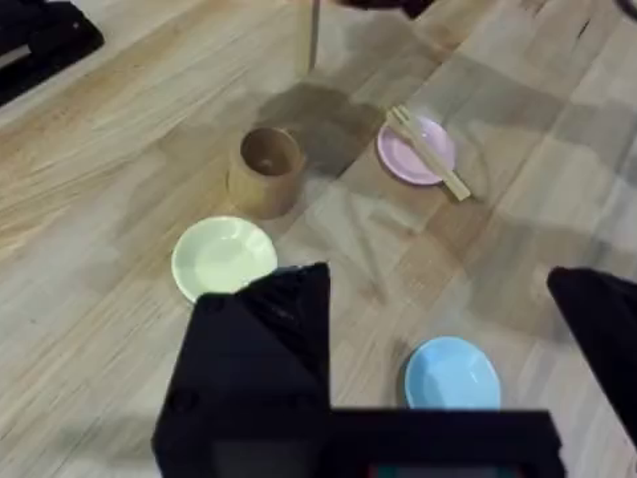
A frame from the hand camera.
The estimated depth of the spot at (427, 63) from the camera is 52.8 centimeters.
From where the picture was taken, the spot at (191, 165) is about 41.9 centimeters away.
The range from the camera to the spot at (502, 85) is 53.9 centimeters.
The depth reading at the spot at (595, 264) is 46.1 centimeters.
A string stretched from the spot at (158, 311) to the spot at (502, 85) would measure 43.3 centimeters.
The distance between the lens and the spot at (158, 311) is 36.2 centimeters.
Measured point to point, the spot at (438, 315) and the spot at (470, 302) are 3.4 centimeters apart.
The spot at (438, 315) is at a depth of 40.6 centimeters.
